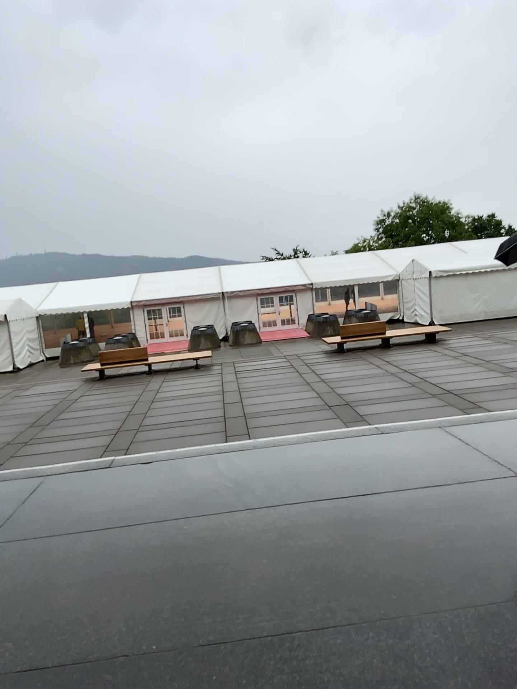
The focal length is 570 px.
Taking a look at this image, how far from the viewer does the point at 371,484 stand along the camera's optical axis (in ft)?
12.8

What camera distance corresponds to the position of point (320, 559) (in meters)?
2.94

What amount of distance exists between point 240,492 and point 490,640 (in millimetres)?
2076

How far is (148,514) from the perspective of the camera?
377cm

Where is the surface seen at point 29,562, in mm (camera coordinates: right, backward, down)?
(-1294, -3223, 1239)

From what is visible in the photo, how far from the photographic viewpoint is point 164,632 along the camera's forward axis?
245 cm

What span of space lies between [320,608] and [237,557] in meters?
0.68

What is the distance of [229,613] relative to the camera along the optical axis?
254cm

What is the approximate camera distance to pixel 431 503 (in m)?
3.50

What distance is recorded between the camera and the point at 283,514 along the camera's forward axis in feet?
11.7

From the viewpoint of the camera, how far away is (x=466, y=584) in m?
2.57

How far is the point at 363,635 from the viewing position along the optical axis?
2.28 metres

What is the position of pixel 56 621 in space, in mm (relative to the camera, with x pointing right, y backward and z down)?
(-921, -2600, 1268)

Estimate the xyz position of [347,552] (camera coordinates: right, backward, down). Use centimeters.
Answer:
(46, -300, 110)
